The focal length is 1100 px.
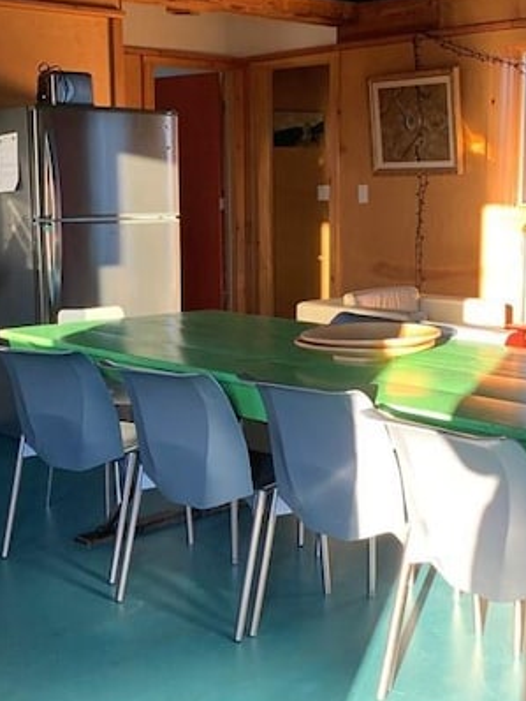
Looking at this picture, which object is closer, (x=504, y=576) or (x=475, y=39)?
(x=504, y=576)

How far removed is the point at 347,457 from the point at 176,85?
6316mm

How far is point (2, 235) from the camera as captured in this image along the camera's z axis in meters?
5.55

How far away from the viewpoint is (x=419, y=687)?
2831mm

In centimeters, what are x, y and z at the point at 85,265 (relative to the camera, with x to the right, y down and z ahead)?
(-88, -42, 543)

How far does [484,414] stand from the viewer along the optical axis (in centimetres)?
260

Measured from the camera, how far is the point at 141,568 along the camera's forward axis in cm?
372

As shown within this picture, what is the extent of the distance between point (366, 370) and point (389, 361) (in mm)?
158

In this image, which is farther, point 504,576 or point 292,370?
point 292,370

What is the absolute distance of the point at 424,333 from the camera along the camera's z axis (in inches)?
144

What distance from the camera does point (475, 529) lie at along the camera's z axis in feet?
7.90

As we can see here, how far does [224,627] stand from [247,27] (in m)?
6.12

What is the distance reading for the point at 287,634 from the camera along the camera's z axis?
317 cm

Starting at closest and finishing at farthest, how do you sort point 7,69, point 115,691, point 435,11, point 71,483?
point 115,691, point 71,483, point 7,69, point 435,11

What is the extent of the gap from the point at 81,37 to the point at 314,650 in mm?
4227

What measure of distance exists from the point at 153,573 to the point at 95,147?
2.49 meters

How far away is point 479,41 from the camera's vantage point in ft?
22.2

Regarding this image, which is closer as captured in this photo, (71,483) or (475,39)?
(71,483)

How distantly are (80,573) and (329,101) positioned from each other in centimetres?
493

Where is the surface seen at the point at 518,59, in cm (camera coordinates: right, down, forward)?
(154, -175, 658)

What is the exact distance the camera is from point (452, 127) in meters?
6.90

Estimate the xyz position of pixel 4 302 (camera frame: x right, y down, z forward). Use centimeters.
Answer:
(-132, -25, 560)

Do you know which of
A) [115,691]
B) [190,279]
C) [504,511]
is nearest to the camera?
[504,511]
